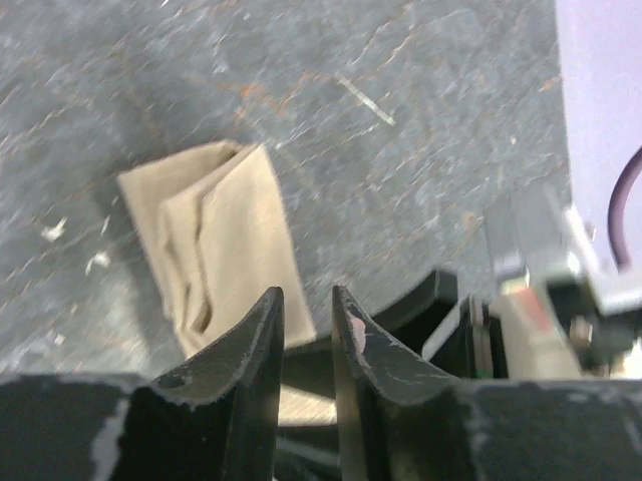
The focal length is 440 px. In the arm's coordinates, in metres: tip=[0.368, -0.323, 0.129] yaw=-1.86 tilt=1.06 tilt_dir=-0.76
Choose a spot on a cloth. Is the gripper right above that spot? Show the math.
Cloth: at (203, 197)
Going straight down, the gripper lands at: (193, 280)
Error right in the picture ≈ 0.001 m
Error up in the picture ≈ 0.041 m
Picture right, in the arm's axes = (cos(yaw), sin(yaw)) = (cos(-1.86), sin(-1.86)) = (-0.285, -0.958)
Picture up, in the arm's axes = (-sin(yaw), cos(yaw)) = (0.958, -0.285)
Move = error right × picture right + error up × picture up = 0.001 × (-0.285, -0.958) + 0.041 × (0.958, -0.285) = (0.039, -0.013) m
Target = tip + move = (0.368, -0.323) + (0.039, -0.013) = (0.407, -0.336) m
Length of the move = √(0.039² + (-0.013)²) = 0.041 m
Lined up (within 0.02 m)? 0.041 ≥ 0.02, so no
